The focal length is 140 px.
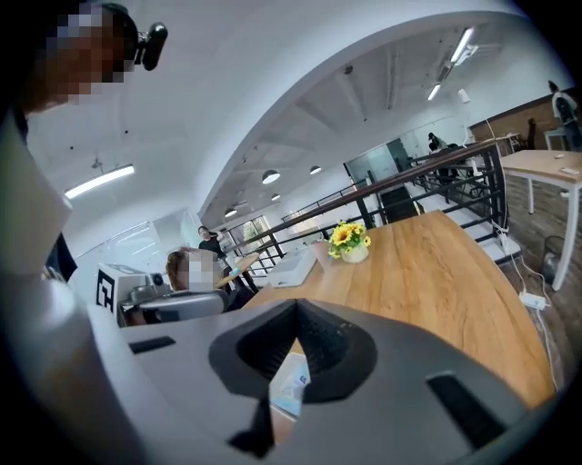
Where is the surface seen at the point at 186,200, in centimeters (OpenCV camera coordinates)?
(-259.7, -72.2, 273.0)

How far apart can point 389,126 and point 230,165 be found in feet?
18.376

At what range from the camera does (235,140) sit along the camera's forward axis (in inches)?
59.29

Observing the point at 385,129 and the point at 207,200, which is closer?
the point at 207,200

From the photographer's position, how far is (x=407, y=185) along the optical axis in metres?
4.251

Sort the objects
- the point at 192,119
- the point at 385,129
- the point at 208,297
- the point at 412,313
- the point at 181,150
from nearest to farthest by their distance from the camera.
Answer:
the point at 208,297 → the point at 412,313 → the point at 192,119 → the point at 181,150 → the point at 385,129

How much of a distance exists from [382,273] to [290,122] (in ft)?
14.589

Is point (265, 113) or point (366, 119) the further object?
point (366, 119)

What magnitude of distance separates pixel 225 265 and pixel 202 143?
7.239 ft

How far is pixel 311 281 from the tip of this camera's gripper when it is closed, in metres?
0.542

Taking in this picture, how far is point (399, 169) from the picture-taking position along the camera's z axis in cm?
441.8

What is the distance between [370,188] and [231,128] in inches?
73.39

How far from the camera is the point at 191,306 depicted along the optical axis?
4.45 inches

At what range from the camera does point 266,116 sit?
1.206 m

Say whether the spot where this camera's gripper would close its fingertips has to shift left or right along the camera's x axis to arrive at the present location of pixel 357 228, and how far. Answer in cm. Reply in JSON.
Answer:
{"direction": "right", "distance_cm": 27.0}

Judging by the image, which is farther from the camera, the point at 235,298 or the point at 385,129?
the point at 385,129

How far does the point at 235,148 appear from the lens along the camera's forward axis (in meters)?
1.547

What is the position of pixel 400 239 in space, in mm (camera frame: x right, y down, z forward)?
(486, 41, 549)

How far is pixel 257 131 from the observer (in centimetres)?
137.7

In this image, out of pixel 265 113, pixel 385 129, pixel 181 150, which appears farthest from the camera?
pixel 385 129

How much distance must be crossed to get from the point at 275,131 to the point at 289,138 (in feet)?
2.394

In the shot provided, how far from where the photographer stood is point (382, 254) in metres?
0.524

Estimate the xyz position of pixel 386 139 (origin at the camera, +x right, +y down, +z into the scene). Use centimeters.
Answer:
(347.6, -349.5, 411.6)

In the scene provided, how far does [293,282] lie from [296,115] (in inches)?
170.01

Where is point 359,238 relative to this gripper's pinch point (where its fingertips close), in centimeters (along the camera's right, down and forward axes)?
(27.5, -2.0, 44.3)

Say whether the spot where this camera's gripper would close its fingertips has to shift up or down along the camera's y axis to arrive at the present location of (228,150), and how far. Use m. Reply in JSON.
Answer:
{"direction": "up", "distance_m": 1.169}

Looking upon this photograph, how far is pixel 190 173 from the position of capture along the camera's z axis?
259.6 centimetres
